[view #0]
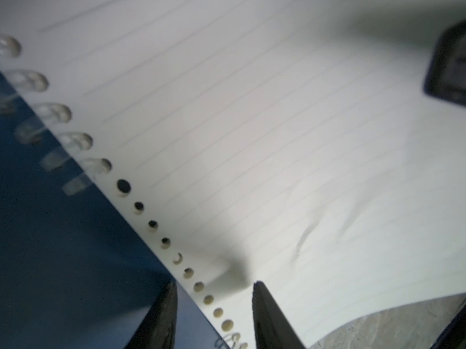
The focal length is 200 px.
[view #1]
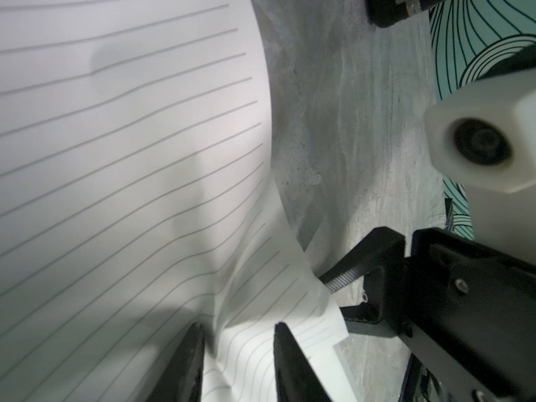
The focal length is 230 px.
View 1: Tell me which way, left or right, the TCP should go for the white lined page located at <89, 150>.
left

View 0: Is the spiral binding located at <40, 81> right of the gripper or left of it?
left

